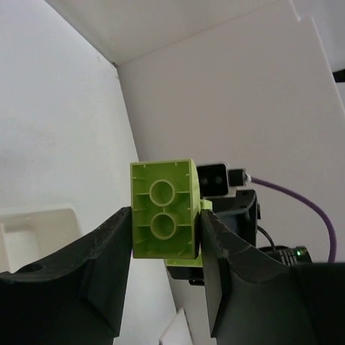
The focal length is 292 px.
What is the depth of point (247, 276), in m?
0.06
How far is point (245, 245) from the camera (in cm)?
9.5
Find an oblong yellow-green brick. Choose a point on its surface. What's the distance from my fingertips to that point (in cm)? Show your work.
Where the fingertips would meet: pixel (170, 214), depth ≈ 14.9 cm
Oblong yellow-green brick: pixel (163, 201), depth ≈ 14.2 cm
Ahead = object depth - fingertip depth = 14.2 - 14.9 = -0.7 cm
Right of the fingertips ≈ -0.3 cm
Down from the fingertips ≈ -0.7 cm
Total distance = √(ahead² + right² + down²) = √((-0.7)² + (-0.3)² + (-0.7)²) = 1.0 cm
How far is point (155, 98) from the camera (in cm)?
83.1
